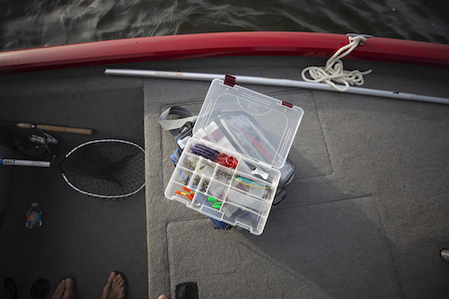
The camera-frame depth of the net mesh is 123.5 centimeters.
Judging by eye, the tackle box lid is 97.2 centimeters from the camera.
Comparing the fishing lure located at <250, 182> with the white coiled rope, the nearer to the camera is the fishing lure.
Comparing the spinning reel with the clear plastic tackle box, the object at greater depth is the spinning reel.
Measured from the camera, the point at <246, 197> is 86.4 centimeters away.
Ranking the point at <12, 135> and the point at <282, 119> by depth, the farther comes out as the point at <12, 135>.
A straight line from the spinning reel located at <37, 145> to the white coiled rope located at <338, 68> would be 121.3 centimeters long.
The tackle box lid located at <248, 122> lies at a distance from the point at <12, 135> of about 99.4 centimeters.
